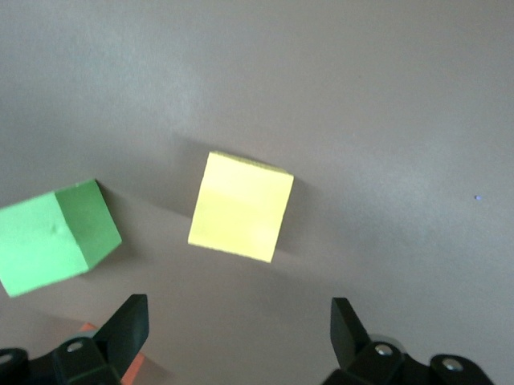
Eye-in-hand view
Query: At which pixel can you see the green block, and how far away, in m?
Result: (56, 237), 0.211 m
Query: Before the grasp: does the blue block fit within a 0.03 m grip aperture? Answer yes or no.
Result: I can't spot any blue block.
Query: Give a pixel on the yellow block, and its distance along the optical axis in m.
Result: (241, 207), 0.212 m
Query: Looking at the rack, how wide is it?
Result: I can't find the rack in this picture.
